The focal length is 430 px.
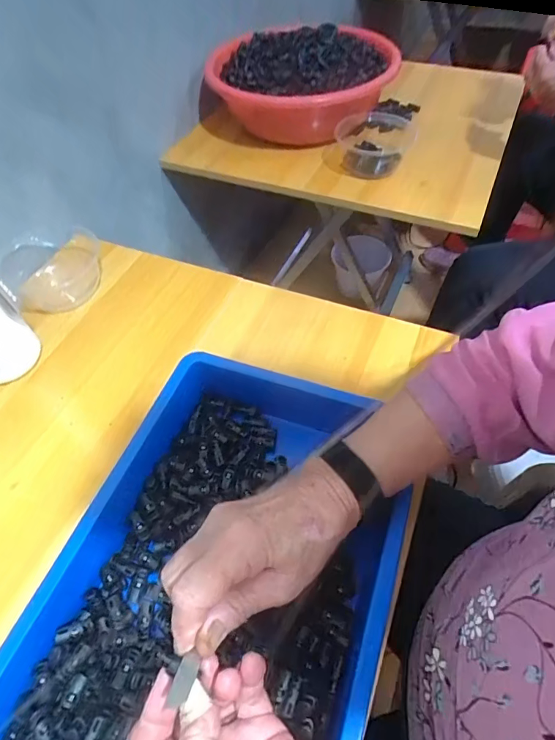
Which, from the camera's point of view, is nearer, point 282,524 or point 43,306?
point 282,524

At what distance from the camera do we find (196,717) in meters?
0.236

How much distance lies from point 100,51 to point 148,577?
0.713 m

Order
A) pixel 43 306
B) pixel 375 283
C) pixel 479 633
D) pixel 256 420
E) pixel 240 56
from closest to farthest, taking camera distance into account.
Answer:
1. pixel 479 633
2. pixel 256 420
3. pixel 43 306
4. pixel 240 56
5. pixel 375 283

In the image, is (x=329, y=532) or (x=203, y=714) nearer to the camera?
(x=203, y=714)

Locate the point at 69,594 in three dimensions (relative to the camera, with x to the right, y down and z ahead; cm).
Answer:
(-17.9, 19.3, 36.8)

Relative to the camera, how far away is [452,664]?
328 millimetres

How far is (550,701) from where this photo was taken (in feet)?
0.784

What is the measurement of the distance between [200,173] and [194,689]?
840 millimetres

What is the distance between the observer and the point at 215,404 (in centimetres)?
47.3

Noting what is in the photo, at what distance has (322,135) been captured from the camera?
2.689ft

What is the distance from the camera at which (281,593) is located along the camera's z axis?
271mm

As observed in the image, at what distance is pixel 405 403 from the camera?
33.5cm

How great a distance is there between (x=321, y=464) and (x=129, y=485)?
0.215 metres

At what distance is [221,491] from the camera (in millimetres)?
404

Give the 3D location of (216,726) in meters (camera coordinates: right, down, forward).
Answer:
(-0.033, 0.194, 0.233)

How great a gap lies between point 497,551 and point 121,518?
0.341 m

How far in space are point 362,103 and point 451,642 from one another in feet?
2.767

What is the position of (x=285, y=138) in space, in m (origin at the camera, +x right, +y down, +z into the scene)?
(0.015, -0.461, 0.854)

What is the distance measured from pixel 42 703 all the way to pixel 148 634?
0.079 m

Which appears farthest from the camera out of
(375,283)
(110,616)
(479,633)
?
(375,283)

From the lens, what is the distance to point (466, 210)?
0.916 m
